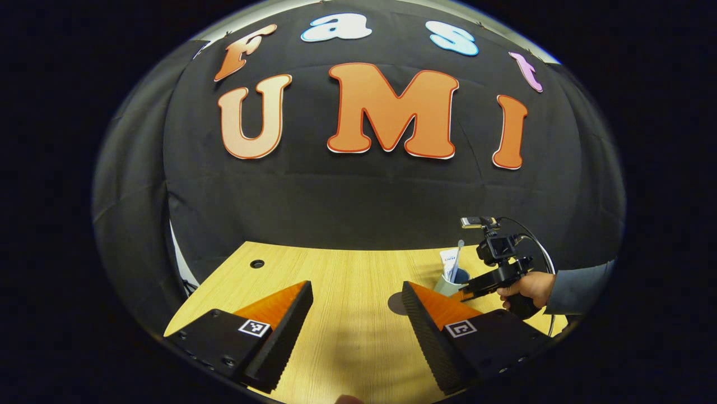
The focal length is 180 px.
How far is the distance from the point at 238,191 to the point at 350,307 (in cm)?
57.7

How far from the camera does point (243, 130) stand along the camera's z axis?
1.455 ft

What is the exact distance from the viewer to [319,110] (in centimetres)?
43.0

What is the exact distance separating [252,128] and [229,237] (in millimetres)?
570

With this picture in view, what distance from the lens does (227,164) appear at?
0.495 meters

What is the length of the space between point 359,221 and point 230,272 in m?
0.535

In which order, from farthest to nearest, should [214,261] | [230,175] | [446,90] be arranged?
[214,261] → [230,175] → [446,90]

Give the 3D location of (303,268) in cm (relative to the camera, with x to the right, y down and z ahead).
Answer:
(-18.8, 25.0, 56.9)

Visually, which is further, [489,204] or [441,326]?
[489,204]

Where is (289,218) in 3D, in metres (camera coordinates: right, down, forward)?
(-0.246, 0.054, 0.607)

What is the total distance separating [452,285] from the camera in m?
0.349

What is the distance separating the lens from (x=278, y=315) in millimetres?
83

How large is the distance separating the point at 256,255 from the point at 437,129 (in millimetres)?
815

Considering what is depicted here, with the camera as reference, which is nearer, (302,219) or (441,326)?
(441,326)

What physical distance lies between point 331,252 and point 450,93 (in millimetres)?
748

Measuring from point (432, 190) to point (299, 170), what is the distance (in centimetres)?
42.2

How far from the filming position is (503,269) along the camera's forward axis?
0.218 metres

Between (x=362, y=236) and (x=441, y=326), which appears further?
(x=362, y=236)

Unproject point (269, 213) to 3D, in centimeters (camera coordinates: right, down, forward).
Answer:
(-32.4, 3.5, 59.8)

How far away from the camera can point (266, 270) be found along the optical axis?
540 mm

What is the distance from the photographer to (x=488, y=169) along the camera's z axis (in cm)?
48.9

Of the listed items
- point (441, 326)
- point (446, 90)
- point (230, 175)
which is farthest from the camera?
point (230, 175)

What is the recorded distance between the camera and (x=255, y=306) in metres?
0.088
